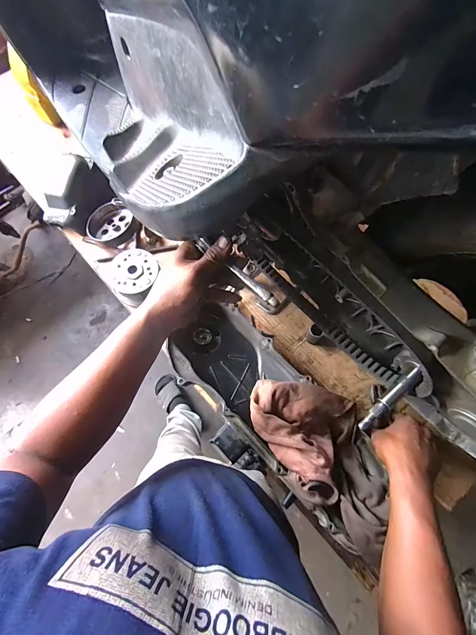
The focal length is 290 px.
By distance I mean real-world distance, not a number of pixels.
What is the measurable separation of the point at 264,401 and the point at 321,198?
321mm

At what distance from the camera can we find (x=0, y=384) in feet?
4.396

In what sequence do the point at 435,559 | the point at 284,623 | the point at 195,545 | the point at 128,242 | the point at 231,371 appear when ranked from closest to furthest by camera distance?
the point at 284,623, the point at 195,545, the point at 435,559, the point at 231,371, the point at 128,242

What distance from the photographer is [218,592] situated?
21.3cm

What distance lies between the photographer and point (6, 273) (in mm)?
1449

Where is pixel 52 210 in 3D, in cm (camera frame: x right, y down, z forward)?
(-44.2, -25.6, 69.8)

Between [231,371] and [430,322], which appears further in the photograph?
[231,371]

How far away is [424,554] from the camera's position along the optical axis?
13.48 inches

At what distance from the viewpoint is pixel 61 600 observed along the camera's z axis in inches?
6.87

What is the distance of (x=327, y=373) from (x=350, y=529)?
0.262 m

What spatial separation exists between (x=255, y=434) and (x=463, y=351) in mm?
302

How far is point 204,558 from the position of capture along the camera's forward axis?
24.3cm

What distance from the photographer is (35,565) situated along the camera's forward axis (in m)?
0.193

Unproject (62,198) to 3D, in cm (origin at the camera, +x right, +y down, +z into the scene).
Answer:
(-40.4, -27.4, 67.2)

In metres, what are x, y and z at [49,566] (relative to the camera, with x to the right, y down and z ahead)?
(-0.124, 0.165, 0.193)

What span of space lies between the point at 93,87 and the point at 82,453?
63.7cm

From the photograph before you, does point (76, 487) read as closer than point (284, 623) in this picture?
No

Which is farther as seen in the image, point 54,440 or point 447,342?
point 54,440

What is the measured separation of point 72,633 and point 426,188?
35.0 centimetres

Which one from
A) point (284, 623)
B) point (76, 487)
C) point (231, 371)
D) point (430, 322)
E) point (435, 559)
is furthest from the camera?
point (76, 487)

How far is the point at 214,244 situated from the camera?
343 millimetres

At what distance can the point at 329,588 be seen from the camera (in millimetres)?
1065

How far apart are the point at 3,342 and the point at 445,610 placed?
1.699m
